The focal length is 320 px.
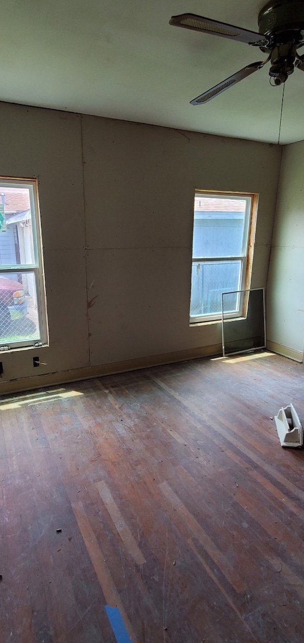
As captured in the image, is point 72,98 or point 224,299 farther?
point 224,299

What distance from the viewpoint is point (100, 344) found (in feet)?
11.8

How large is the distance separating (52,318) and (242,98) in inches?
102

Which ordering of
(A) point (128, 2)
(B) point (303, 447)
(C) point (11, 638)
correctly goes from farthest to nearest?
(B) point (303, 447), (A) point (128, 2), (C) point (11, 638)

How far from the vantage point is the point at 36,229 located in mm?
3114

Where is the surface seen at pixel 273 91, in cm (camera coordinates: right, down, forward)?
(92, -175, 246)

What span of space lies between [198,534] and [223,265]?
333 cm

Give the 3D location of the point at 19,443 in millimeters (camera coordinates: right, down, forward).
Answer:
(-1040, 954, 2434)

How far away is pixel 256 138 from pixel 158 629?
4.54 meters

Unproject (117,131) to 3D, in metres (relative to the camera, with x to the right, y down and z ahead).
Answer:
(-0.35, -1.92, 3.24)

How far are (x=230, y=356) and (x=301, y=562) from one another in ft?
9.63

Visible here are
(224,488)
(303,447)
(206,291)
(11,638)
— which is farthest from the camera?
(206,291)

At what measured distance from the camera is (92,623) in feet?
4.22

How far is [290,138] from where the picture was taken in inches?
154

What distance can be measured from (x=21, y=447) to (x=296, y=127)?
405 cm

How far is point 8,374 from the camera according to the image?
3.16m

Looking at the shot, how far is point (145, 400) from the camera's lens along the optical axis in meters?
3.15

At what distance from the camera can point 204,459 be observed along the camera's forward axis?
229 cm

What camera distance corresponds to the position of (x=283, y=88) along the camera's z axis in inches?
94.7

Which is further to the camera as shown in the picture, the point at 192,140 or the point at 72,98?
the point at 192,140

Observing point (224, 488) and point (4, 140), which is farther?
point (4, 140)

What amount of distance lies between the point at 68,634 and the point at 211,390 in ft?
7.82

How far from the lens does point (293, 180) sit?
4140 millimetres
